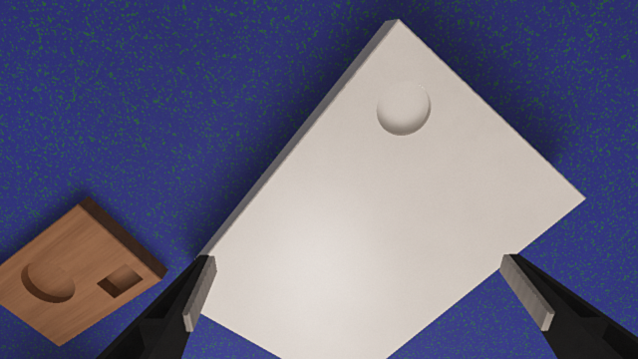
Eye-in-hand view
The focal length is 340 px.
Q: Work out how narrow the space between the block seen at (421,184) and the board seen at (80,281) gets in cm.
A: 1.3 centimeters
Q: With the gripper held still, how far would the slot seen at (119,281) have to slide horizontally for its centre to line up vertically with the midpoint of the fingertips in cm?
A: 12.4 centimeters
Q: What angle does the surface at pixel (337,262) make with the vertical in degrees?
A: 90 deg
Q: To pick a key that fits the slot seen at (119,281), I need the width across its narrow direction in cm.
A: 1.2 centimeters
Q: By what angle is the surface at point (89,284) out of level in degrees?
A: 0 deg
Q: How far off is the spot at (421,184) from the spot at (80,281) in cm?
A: 17.0 centimeters
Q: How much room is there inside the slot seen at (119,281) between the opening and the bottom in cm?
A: 0.6 centimeters
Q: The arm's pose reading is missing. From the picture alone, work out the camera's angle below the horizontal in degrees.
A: 67 deg
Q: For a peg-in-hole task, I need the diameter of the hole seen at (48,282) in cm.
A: 2.6 centimeters
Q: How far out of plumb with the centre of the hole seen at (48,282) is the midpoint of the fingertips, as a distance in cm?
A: 15.7 centimeters
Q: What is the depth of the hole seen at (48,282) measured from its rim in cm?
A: 0.4 centimeters
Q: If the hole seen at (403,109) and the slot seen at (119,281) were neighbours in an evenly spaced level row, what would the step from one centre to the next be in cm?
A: 15.7 centimeters
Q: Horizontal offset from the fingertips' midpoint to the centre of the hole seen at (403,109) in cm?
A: 3.8 centimeters
